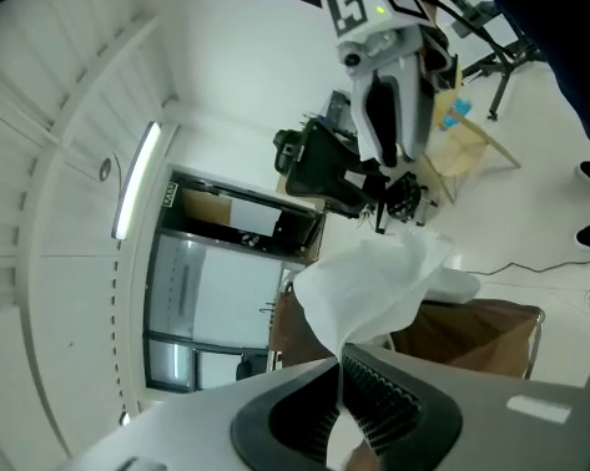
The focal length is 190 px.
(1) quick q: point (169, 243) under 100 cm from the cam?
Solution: nope
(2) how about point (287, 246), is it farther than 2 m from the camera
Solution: yep
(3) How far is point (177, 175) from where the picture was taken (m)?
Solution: 2.823 m
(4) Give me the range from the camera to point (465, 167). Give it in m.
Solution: 0.716 m
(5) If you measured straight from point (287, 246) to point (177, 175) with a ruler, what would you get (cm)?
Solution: 212.4 cm
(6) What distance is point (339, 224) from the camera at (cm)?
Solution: 267.4 cm
